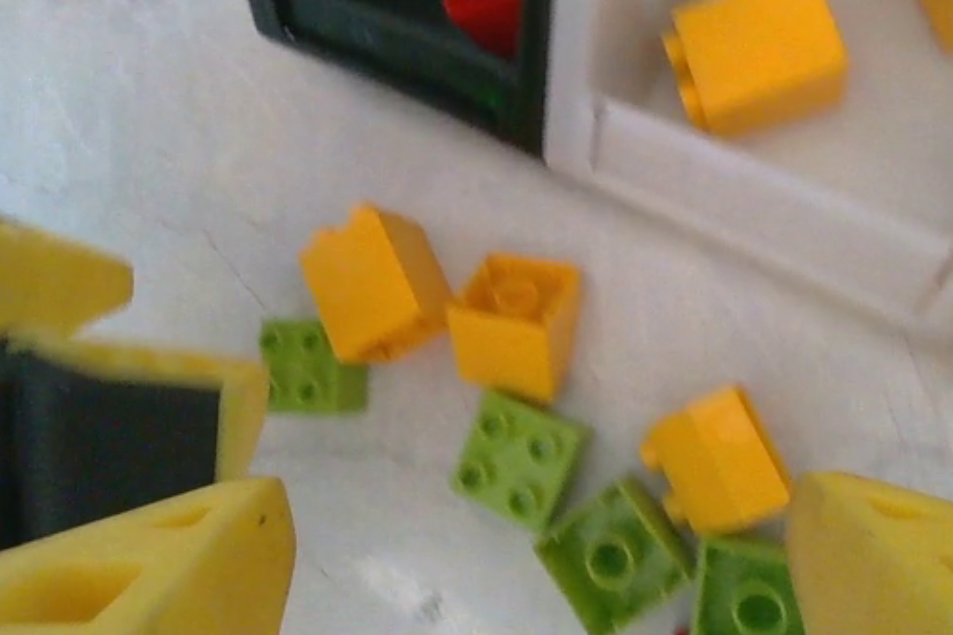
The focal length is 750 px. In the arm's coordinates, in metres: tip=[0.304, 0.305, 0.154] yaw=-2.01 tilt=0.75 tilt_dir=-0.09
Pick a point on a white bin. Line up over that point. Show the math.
White bin: at (783, 178)
Where the gripper would land: (669, 455)
Error right in the picture: about 0.034 m
Error up in the picture: about 0.066 m
Picture right, in the arm's axes = (cos(yaw), sin(yaw)) = (cos(-2.01), sin(-2.01)) = (-0.425, -0.905)
Picture up, in the arm's axes = (-sin(yaw), cos(yaw)) = (0.905, -0.425)
Move = error right * picture right + error up * picture up = 0.034 * (-0.425, -0.905) + 0.066 * (0.905, -0.425) = (0.045, -0.059) m
Goal = tip + move = (0.304, 0.305) + (0.045, -0.059) = (0.349, 0.246) m
Distance to move = sqrt(0.045^2 + (-0.059)^2) = 0.074 m
Already lined up (within 0.02 m)? 0.074 >= 0.02, so no
